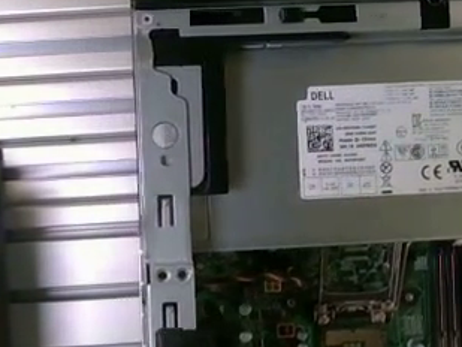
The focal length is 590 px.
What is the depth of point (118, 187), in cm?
37.8
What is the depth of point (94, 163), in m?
0.377
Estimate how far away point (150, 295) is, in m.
0.208
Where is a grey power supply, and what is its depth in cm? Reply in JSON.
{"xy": [367, 160], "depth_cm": 22.3}
